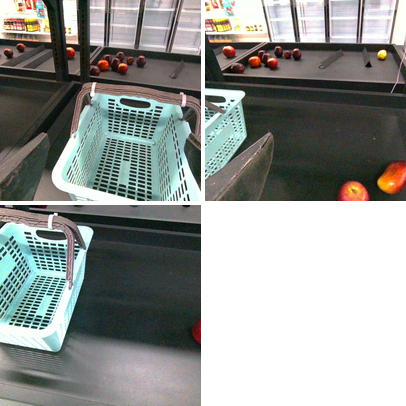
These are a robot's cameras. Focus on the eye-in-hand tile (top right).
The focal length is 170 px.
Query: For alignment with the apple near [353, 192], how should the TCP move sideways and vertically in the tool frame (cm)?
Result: Right: 5.3 centimetres, then down: 32.3 centimetres.
